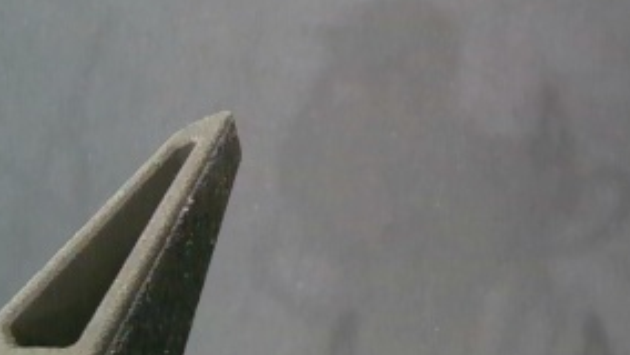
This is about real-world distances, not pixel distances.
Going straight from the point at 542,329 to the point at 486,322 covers 0.024 metres.
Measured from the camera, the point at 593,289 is 0.299 metres away.
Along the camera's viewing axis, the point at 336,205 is 0.328 metres out.
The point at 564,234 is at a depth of 0.306 metres.
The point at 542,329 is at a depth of 0.299 metres.
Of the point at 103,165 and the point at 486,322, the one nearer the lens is the point at 486,322.
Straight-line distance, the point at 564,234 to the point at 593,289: 0.027 metres.
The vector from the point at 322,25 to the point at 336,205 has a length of 0.088 metres.
